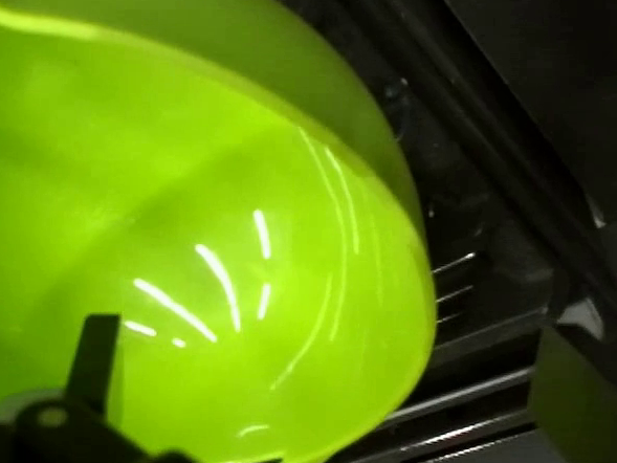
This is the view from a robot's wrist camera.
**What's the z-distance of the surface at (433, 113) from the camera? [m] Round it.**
Approximately 0.29 m.

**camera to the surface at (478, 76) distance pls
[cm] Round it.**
Approximately 35 cm.

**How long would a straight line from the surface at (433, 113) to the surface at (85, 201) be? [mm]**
Approximately 128 mm.

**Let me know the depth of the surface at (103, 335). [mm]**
Approximately 138 mm.

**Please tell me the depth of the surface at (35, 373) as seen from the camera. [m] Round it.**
Approximately 0.27 m.

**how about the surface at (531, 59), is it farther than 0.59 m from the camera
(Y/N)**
N.

